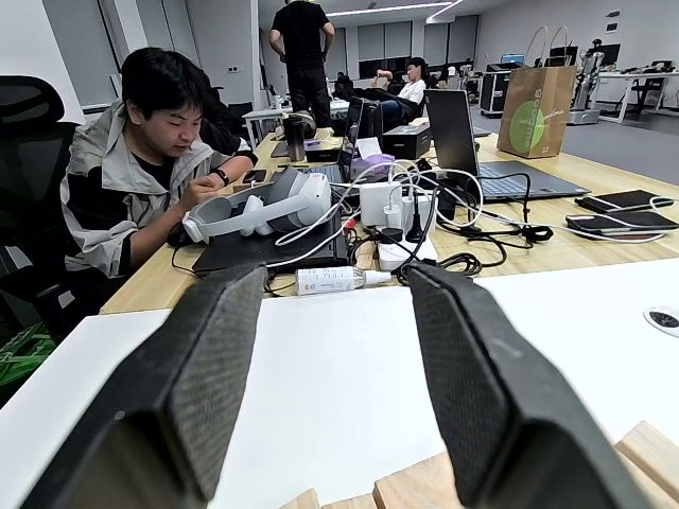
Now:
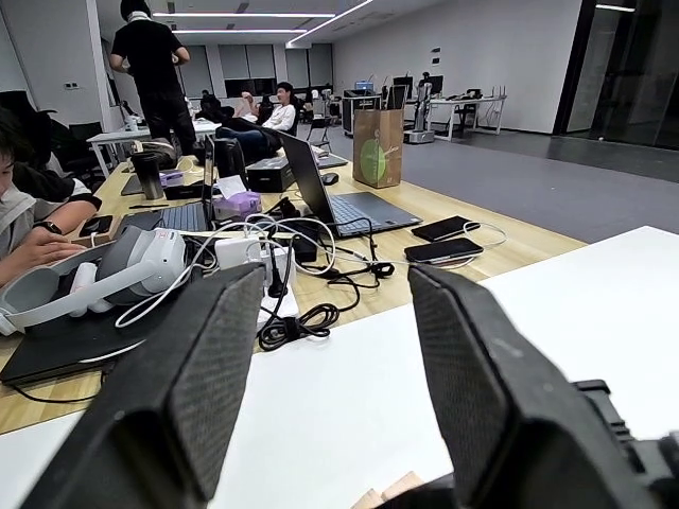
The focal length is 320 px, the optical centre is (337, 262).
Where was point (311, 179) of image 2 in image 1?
[458, 136]
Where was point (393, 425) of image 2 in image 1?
hidden
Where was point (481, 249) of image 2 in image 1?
[675, 226]
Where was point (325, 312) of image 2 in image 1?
[466, 263]
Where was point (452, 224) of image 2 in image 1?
[633, 198]
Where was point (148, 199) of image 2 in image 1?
[291, 161]
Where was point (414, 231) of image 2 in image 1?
[578, 201]
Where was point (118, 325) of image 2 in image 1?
[277, 243]
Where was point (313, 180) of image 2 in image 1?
[459, 139]
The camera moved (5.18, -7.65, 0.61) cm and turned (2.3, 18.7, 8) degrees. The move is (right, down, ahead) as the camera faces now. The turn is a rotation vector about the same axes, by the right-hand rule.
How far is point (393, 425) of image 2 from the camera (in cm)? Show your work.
Same point in image 1: hidden, so can't triangulate
Estimated depth ≈ 35.3 cm
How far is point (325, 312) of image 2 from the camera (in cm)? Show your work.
Same point in image 1: (466, 263)
Lens distortion: small
Corrected for the turn = (466, 263) rotated by (-2.3, -18.7, -8) degrees = (355, 266)
Disparity in y = 266 − 312 = -46 px
Pixels from centre = 266 − 262 = 4 px
Depth = (focal length × move down − pixels from centre × move ahead) / disparity = (320 × (-7.65) − 4 × 0.61) / (-46) = (-2448 − 2.44) / (-46) = -2450.44 / (-46) = 53.3 cm
